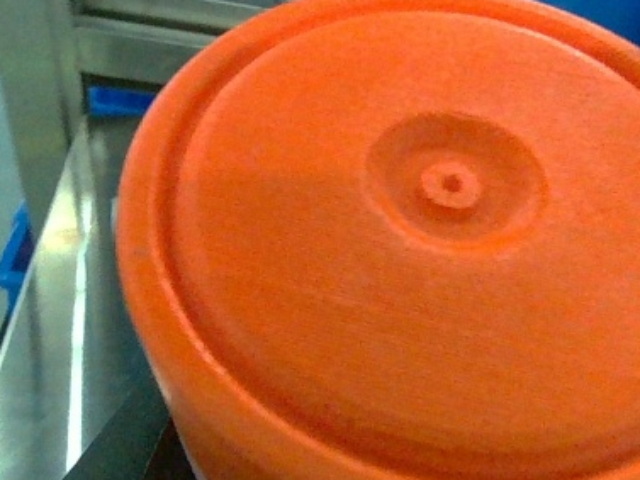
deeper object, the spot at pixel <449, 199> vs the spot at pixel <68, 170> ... the spot at pixel <68, 170>
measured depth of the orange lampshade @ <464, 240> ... 6.1 centimeters
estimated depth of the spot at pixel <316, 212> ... 6.1 centimeters
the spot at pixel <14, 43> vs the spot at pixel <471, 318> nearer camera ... the spot at pixel <471, 318>
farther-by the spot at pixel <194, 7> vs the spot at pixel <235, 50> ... 53.5 centimeters
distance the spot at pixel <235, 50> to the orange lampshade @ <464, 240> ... 2.8 centimeters
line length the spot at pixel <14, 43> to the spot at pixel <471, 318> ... 56.5 centimeters
